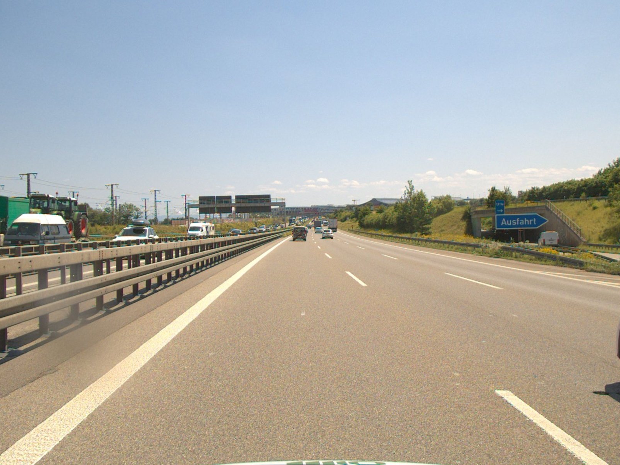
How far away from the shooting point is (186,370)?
6.80 meters

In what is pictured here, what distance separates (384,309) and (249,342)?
4408 millimetres

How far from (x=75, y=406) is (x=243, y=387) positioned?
154cm

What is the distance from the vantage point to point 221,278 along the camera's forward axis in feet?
62.0

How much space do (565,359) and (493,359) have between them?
88cm

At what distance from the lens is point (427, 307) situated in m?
12.5

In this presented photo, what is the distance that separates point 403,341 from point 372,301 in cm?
474

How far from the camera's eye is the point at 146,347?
8056mm

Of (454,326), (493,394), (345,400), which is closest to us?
(345,400)

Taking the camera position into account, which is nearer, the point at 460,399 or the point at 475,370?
the point at 460,399

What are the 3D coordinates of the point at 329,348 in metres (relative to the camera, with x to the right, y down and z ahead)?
(0.26, 1.45, 8.23)

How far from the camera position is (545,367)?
23.4ft

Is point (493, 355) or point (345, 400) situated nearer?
point (345, 400)

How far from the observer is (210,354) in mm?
7564

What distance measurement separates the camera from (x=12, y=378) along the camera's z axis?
634 centimetres

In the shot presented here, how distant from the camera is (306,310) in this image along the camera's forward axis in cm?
1203

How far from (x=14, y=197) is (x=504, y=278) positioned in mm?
28659

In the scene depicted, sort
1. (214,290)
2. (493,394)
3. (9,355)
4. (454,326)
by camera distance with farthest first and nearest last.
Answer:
(214,290) → (454,326) → (9,355) → (493,394)

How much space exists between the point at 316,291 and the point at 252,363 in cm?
875

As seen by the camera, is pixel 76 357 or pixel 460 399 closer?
pixel 460 399

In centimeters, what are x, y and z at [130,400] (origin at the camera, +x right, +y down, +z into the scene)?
(-157, 140, 545)

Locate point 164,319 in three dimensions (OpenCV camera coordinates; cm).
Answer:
(-243, 139, 1043)

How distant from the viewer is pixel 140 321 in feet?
33.6
